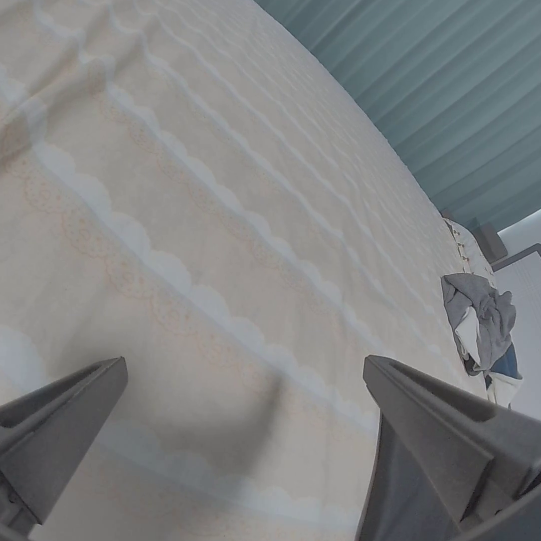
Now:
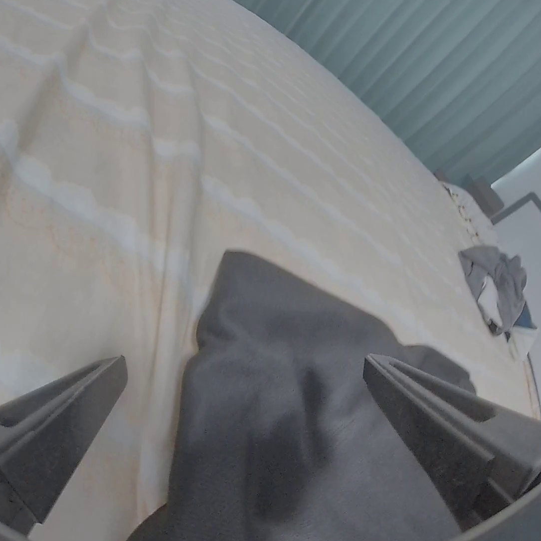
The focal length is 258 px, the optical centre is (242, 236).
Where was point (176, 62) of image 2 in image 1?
[147, 18]
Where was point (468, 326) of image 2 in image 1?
[434, 349]
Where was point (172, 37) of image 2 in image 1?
[159, 6]
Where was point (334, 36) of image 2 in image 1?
[356, 59]
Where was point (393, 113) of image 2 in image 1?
[405, 144]
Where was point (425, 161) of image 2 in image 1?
[432, 197]
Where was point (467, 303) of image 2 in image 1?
[439, 327]
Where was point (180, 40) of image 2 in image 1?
[167, 9]
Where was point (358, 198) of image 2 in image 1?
[307, 167]
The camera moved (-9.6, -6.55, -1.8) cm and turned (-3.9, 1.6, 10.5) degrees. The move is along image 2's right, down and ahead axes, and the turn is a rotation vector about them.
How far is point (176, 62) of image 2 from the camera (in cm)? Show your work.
Same point in image 1: (147, 18)
Lens distortion: too large to triangulate
Depth ~ 23.6 cm
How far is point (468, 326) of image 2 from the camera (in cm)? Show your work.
Same point in image 1: (434, 349)
Lens distortion: too large to triangulate
Depth ~ 35.3 cm
